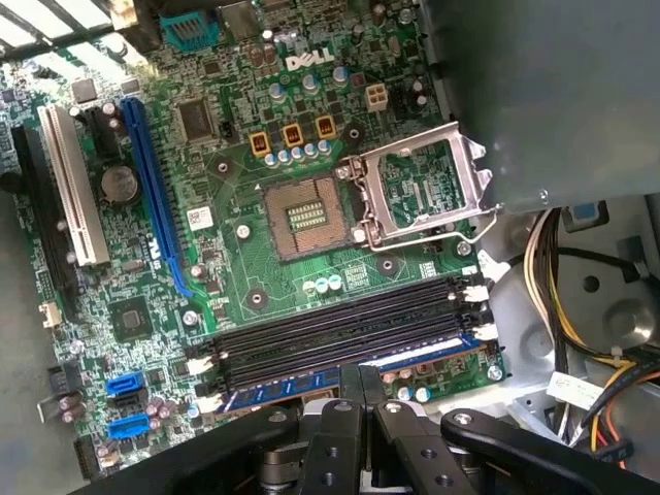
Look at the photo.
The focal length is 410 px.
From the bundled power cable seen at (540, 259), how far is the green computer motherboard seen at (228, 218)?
17.4 centimetres or so.

